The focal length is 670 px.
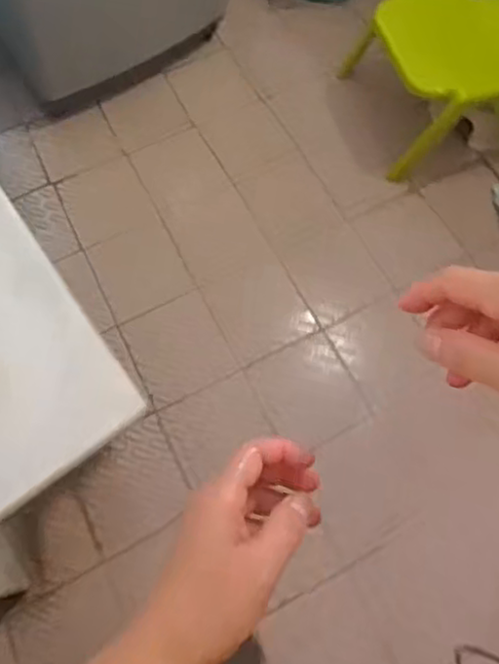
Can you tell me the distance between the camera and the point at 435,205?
5.634 ft

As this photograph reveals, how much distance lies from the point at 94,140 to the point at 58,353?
3.513 feet

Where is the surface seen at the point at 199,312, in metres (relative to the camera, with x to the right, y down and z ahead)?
(-0.121, -0.059, 1.554)

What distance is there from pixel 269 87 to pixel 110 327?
80.4 centimetres

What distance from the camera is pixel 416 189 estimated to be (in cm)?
173.0

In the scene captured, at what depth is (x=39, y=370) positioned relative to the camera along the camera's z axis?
2.157 feet

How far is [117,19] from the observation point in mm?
1506

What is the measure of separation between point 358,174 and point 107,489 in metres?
0.950

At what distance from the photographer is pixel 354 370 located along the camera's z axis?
1.531m

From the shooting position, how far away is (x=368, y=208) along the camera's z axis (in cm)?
166.6

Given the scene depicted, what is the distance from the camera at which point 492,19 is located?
1.484 metres

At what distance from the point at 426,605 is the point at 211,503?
3.795 feet

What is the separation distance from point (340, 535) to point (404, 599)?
146 millimetres

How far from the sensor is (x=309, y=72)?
1775mm

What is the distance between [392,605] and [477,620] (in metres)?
0.151

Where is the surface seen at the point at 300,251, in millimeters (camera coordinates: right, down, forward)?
(115, -205, 1618)

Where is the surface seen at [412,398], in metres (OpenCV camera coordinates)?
(0.325, 0.112, 1.518)

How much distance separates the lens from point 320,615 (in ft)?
4.653
